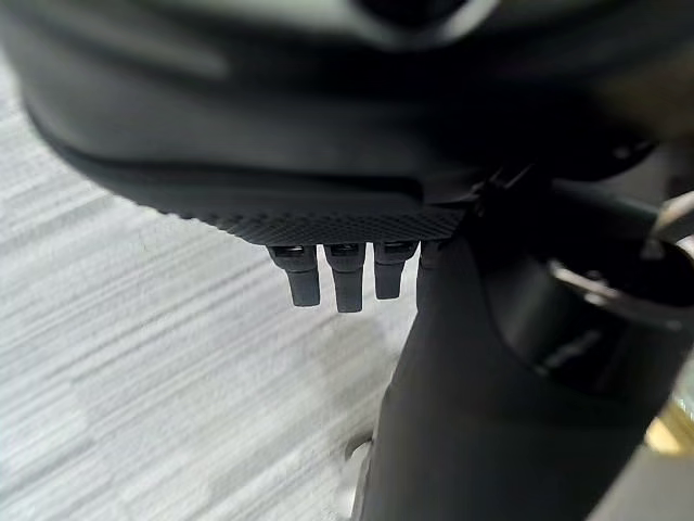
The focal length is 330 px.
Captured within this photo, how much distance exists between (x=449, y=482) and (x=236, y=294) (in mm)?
535

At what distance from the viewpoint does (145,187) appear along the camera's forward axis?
0.061m

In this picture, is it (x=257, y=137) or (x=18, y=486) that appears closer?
(x=257, y=137)

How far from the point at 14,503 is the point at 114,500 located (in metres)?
0.138

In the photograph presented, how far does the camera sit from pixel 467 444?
65mm

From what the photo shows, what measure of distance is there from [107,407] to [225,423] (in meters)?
0.170

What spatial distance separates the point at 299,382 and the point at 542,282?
51.7 centimetres

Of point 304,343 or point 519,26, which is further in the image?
point 304,343

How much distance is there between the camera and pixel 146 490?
457 mm

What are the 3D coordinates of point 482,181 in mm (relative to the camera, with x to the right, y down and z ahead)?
(23, -18, 64)

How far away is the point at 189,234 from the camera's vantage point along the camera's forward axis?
1.894 feet

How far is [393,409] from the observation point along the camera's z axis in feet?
0.299

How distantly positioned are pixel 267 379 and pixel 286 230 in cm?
48.5

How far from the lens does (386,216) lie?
75mm

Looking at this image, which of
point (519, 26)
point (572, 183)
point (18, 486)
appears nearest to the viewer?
point (519, 26)

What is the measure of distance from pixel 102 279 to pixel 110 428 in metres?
0.230

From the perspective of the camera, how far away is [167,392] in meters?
0.497

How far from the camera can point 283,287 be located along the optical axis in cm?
56.6

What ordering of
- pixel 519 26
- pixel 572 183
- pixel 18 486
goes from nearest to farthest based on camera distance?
pixel 519 26, pixel 572 183, pixel 18 486

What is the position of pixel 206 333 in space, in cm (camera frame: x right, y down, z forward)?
(-25.1, 9.5, 52.9)

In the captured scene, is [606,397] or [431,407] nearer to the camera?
[606,397]

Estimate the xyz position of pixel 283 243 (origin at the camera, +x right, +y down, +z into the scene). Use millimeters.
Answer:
(-24, -9, 99)

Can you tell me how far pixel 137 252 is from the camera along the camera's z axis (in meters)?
0.558
